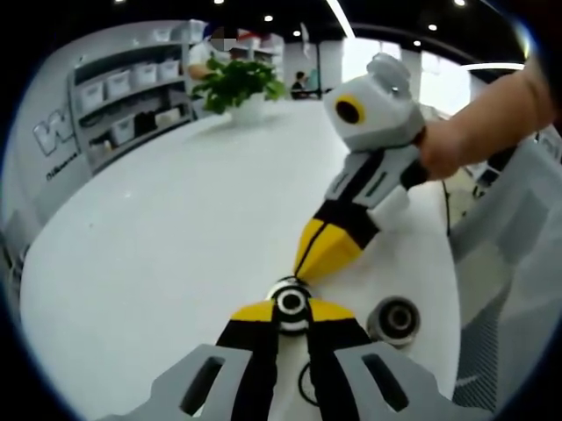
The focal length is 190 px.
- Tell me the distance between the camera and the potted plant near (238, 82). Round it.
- 0.51 m
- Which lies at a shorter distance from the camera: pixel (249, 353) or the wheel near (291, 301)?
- pixel (249, 353)
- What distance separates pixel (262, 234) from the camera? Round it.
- 0.20 m
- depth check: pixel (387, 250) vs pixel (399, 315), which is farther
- pixel (387, 250)
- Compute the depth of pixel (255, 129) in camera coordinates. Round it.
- 0.58 m
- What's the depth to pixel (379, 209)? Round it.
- 0.11 m
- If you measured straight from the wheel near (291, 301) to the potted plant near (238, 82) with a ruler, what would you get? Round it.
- 0.67 m
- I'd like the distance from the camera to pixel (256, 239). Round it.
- 0.20 m
